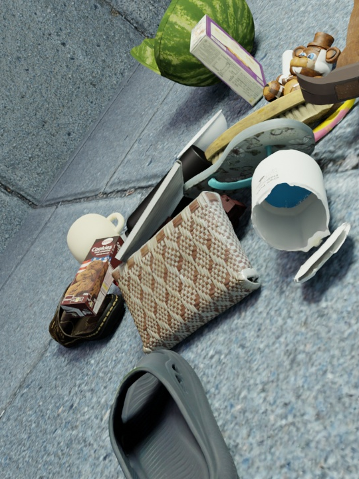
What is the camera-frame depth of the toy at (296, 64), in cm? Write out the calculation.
Edge pixels: (263, 95), (340, 50)
Actual span across the line of sight ≈ 12.1 cm
Apparent span = √((340 - 263)² + (95 - 50)²) = 89 px
Focal length ≈ 610 px
Depth = focal length × actual span / apparent span = 610 × 12.1 / 89 = 82.9 cm
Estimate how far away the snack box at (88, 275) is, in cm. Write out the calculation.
Edge pixels: (119, 234), (75, 316)
Actual span across the line of sight ≈ 14.6 cm
Apparent span = √((119 - 75)² + (316 - 234)²) = 93 px
Depth = focal length × actual span / apparent span = 610 × 14.6 / 93 = 95.8 cm
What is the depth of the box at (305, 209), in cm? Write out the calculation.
Edge pixels: (259, 163), (331, 256)
Actual span across the line of sight ≈ 11.5 cm
Apparent span = √((331 - 259)² + (256 - 163)²) = 118 px
Depth = focal length × actual span / apparent span = 610 × 11.5 / 118 = 59.4 cm
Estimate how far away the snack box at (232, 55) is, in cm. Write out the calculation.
Edge pixels: (191, 30), (262, 95)
Actual span across the line of sight ≈ 16.7 cm
Apparent span = √((262 - 191)² + (95 - 30)²) = 96 px
Depth = focal length × actual span / apparent span = 610 × 16.7 / 96 = 106.1 cm
